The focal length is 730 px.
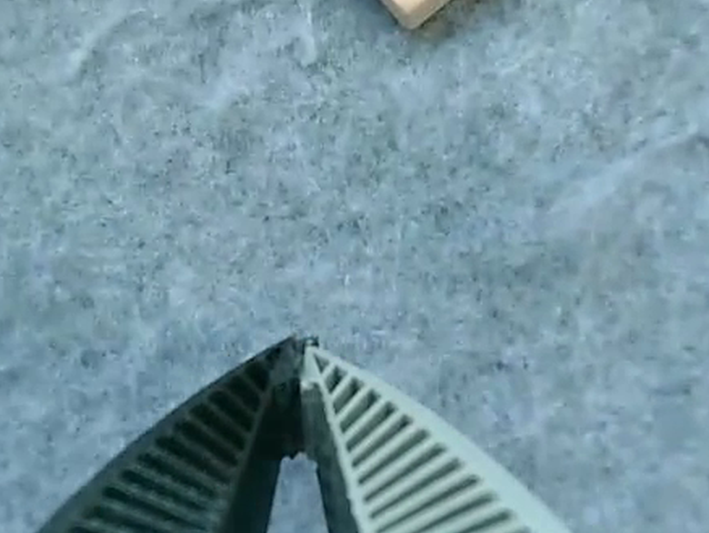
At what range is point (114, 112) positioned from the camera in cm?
14.2

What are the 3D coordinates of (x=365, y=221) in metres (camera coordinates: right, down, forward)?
(0.002, -0.008, 0.132)

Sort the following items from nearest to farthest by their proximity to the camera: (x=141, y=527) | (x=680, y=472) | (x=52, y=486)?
(x=141, y=527)
(x=680, y=472)
(x=52, y=486)

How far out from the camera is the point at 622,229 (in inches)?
4.90

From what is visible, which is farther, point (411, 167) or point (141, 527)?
point (411, 167)

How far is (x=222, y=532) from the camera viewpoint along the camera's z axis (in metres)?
0.087

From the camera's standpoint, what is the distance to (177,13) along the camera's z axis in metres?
0.141

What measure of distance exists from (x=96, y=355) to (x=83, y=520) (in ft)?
0.196

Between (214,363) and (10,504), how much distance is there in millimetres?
50

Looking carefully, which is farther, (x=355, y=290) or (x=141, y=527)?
(x=355, y=290)

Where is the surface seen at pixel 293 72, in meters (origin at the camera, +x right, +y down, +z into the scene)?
(-0.011, -0.036, 0.136)

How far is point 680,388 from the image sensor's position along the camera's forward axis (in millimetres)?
121

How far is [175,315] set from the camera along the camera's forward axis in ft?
0.453

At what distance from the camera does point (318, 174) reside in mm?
134

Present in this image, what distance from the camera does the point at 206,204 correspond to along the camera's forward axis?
0.453 ft

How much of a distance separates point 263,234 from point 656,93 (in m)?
0.073

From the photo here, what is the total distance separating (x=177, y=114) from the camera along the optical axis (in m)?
0.140

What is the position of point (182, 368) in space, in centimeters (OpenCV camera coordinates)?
(-3.3, 1.9, 13.7)

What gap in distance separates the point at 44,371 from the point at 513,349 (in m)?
0.090

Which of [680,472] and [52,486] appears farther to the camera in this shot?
[52,486]

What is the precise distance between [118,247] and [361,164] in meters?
0.050

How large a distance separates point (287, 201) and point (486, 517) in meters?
0.070

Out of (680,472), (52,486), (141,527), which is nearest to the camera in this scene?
(141,527)
